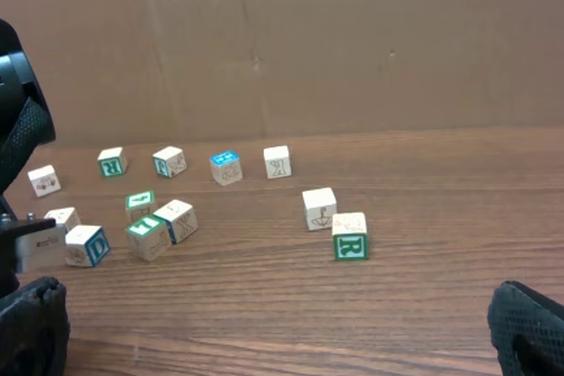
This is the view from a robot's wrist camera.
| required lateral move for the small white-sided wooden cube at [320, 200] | Right |
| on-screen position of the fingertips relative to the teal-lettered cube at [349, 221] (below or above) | Below |
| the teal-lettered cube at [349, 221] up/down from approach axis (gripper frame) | 0.149 metres down |
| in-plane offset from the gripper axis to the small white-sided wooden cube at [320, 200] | 0.030 metres to the right, 0.152 metres down |
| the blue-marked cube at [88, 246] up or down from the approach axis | Down |
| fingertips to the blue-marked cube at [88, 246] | 0.378 metres |
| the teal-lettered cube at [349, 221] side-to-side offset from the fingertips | 0.053 metres to the right |
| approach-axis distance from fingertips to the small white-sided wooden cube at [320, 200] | 0.287 metres |
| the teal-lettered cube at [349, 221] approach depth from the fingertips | 0.247 metres |
